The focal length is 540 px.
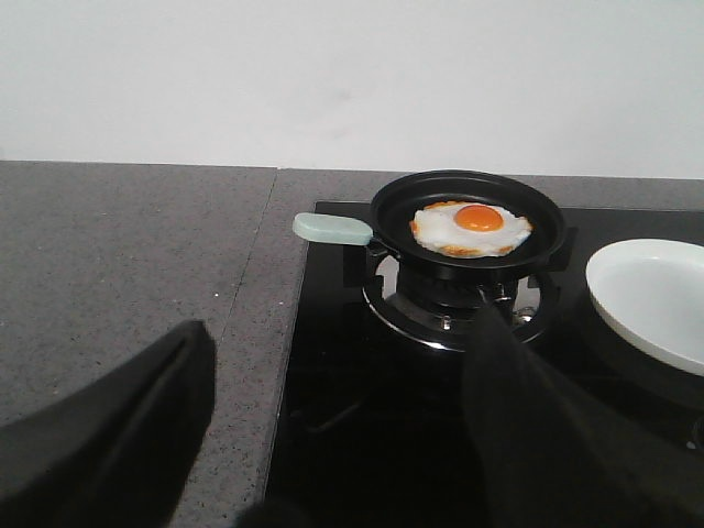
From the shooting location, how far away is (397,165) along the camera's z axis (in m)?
0.74

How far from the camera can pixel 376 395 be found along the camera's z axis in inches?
16.04

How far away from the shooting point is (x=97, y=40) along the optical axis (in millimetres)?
658

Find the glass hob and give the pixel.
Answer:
[358, 402]

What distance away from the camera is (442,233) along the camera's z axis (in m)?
0.47

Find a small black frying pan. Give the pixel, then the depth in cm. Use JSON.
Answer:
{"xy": [398, 226], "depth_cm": 48.9}

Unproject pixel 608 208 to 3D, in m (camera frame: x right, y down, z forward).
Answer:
(0.309, -0.040, 0.660)

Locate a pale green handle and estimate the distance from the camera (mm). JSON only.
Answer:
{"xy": [332, 230], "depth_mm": 396}

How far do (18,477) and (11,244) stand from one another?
0.61 m

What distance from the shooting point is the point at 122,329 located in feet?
1.55

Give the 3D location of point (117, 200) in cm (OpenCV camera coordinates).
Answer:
(-28.6, -5.0, 66.3)

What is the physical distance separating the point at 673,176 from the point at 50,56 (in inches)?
32.11

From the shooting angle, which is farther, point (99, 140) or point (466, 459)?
point (99, 140)

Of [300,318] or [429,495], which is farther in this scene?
[300,318]

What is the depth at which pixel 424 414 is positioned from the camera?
15.51 inches

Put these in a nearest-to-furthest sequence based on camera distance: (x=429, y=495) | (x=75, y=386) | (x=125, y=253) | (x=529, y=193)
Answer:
1. (x=429, y=495)
2. (x=75, y=386)
3. (x=529, y=193)
4. (x=125, y=253)

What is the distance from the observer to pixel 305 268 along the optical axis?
1.796ft

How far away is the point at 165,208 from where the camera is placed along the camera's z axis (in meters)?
0.65

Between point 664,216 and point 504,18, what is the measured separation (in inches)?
11.74

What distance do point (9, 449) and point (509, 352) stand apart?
8.3cm
